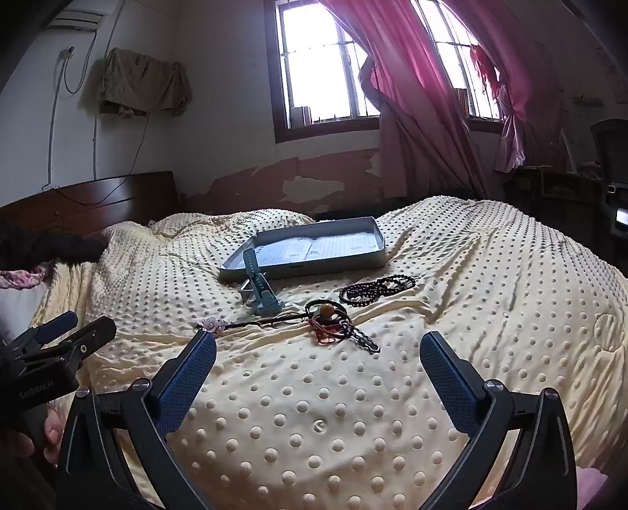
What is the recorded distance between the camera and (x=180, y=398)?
2.68 inches

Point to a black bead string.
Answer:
[377,289]

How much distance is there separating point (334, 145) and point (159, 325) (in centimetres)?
131.7

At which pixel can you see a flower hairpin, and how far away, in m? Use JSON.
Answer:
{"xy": [214, 324], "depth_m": 0.301}

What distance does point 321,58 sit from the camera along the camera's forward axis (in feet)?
3.91

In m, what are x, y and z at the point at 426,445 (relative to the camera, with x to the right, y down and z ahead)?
(0.081, 0.133, 0.126)

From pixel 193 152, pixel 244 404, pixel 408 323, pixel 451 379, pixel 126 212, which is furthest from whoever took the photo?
pixel 193 152

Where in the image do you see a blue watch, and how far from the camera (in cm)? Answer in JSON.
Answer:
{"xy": [262, 290], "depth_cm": 35.0}

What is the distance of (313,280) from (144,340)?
0.30 meters

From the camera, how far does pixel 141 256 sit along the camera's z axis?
0.67 metres

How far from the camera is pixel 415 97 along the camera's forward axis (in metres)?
1.00

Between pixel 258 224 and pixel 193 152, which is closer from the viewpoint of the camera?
pixel 258 224

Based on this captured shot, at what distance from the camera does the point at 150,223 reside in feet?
3.77

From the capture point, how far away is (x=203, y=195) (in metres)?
1.58

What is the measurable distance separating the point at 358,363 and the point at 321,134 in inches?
54.45

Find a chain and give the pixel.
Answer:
(334, 326)

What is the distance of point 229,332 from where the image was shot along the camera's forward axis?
29.1cm

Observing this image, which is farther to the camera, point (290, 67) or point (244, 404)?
point (290, 67)

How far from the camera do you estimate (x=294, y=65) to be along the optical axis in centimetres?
123.6

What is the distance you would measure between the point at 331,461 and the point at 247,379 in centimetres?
11.0

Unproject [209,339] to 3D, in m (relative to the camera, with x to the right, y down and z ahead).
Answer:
(-0.049, 0.035, 0.101)

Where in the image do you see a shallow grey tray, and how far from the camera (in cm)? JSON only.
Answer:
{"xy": [345, 264], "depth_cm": 44.2}
